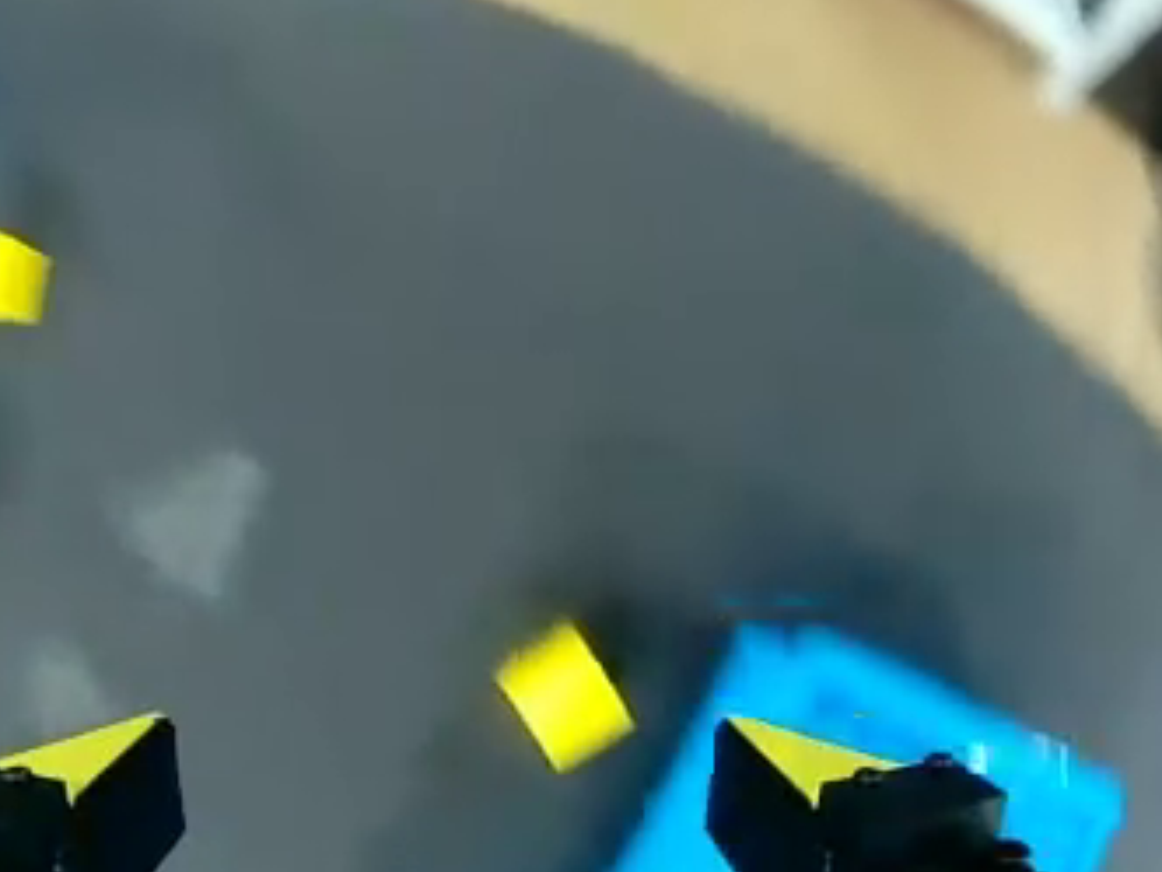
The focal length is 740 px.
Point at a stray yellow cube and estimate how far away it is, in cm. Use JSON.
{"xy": [554, 684], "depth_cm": 22.8}
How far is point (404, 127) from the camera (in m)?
0.28
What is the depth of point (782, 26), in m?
1.01
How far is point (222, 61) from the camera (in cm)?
28.6
